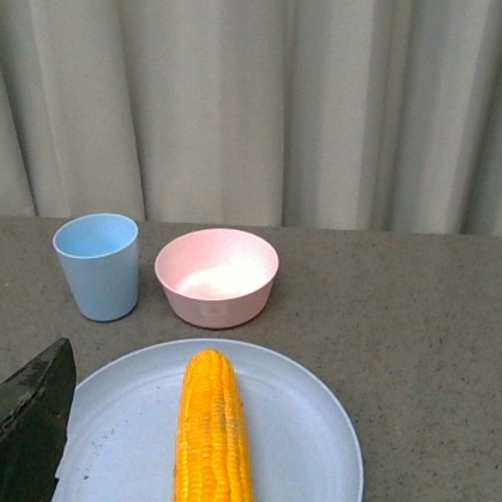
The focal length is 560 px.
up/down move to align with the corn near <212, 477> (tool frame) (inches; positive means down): 9
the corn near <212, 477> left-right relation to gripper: left
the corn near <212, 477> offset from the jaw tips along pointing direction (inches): 6
